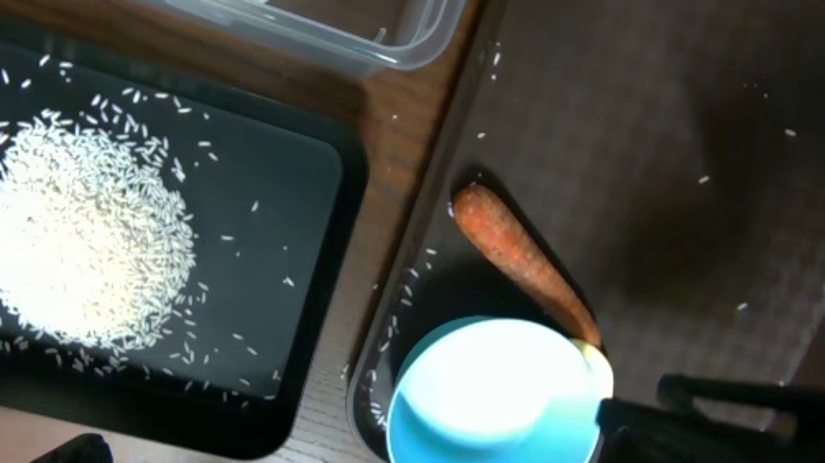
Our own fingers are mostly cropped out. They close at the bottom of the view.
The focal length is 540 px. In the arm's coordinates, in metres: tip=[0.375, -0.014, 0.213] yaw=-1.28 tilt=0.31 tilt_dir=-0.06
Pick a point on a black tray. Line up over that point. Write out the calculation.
Black tray: at (290, 166)
Going straight down, the gripper lands at: (310, 268)
Error right in the image ≈ -0.011 m
Error up in the image ≈ 0.058 m
Image right, in the arm's axes = (cos(yaw), sin(yaw)) = (cos(-1.28), sin(-1.28)) = (0.287, -0.958)
Image up, in the arm's axes = (-sin(yaw), cos(yaw)) = (0.958, 0.287)
Move = error right × image right + error up × image up = -0.011 × (0.287, -0.958) + 0.058 × (0.958, 0.287) = (0.052, 0.027) m
Goal = tip + move = (0.375, -0.014) + (0.052, 0.027) = (0.427, 0.013) m
Distance to move = √(0.052² + 0.027²) = 0.059 m
Already lined up (within 0.02 m)? 0.059 ≥ 0.02, so no
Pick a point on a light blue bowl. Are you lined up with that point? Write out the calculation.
Light blue bowl: at (502, 393)
Going straight down, the gripper lands at: (310, 268)
Error right in the image ≈ 0.116 m
Error up in the image ≈ -0.077 m
Image right, in the arm's axes = (cos(yaw), sin(yaw)) = (cos(-1.28), sin(-1.28)) = (0.287, -0.958)
Image up, in the arm's axes = (-sin(yaw), cos(yaw)) = (0.958, 0.287)
Move = error right × image right + error up × image up = 0.116 × (0.287, -0.958) + (-0.077) × (0.958, 0.287) = (-0.040, -0.133) m
Goal = tip + move = (0.375, -0.014) + (-0.040, -0.133) = (0.335, -0.147) m
Distance to move = √((-0.040)² + (-0.133)²) = 0.139 m
Lined up (within 0.02 m)? 0.139 ≥ 0.02, so no
